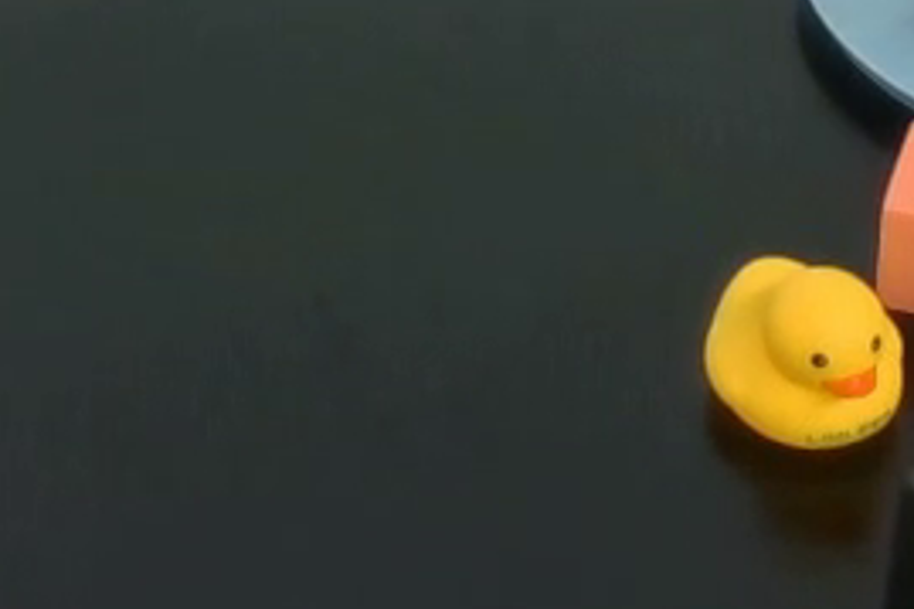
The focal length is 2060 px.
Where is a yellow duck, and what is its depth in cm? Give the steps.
Location: (803, 341)
Edges: (707, 334), (903, 376)
Span in pixels = √((903 − 707)² + (376 − 334)²) = 200 px
True span ≈ 4.7 cm
Distance from the camera = focal length × true span / span in pixels = 2060 × 4.7 / 200 = 48.4 cm
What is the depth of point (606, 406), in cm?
52.5
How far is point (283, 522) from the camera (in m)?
0.507
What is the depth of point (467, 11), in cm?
65.9
